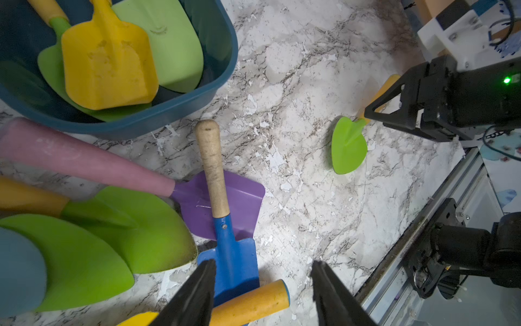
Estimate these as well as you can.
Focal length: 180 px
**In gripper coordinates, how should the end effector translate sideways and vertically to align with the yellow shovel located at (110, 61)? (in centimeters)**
14.5 centimeters to the left, 9.3 centimeters up

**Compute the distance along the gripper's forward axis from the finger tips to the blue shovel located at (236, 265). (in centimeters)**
6.7 centimeters

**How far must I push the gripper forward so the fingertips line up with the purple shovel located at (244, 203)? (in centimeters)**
11.0 centimeters

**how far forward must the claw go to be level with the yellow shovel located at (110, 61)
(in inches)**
5.3 inches

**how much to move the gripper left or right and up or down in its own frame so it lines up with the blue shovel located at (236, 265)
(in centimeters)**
2.8 centimeters to the left, 8.8 centimeters down

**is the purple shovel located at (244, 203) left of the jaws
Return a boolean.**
true

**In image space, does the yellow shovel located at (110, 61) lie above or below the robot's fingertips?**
above

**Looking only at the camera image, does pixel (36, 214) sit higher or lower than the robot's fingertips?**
higher

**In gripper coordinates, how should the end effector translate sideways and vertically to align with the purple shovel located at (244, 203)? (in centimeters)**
2.1 centimeters to the left, 4.4 centimeters down

